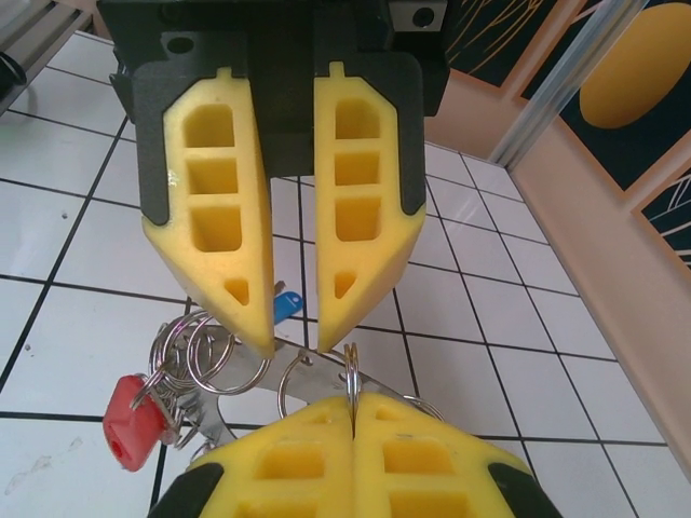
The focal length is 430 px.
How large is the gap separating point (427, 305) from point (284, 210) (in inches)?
7.31

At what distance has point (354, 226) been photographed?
10.6cm

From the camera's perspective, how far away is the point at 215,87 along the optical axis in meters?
0.099

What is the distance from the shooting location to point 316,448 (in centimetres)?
7.0

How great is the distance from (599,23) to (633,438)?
60.4 centimetres

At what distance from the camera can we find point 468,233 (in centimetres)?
58.4

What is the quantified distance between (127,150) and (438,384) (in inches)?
15.33

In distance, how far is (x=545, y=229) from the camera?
0.688 metres

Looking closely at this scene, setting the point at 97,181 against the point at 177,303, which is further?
the point at 97,181

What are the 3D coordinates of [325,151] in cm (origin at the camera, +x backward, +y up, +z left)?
(-9.8, 2.6, 0.5)

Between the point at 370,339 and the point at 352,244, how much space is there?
12.13 inches

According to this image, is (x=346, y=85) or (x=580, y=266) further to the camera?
(x=580, y=266)

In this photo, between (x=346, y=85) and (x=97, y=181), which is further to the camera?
(x=97, y=181)

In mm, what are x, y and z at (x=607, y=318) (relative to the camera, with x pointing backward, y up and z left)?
(-586, -77, -363)

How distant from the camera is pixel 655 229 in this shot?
21.67 inches

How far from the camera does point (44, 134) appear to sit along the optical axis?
41.1 cm

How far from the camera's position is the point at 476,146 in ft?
2.672

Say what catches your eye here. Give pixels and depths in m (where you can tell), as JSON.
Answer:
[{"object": "blue key", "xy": [283, 304], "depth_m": 0.380}, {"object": "thin silver split ring", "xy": [350, 367]}, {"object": "red key", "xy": [130, 423]}]
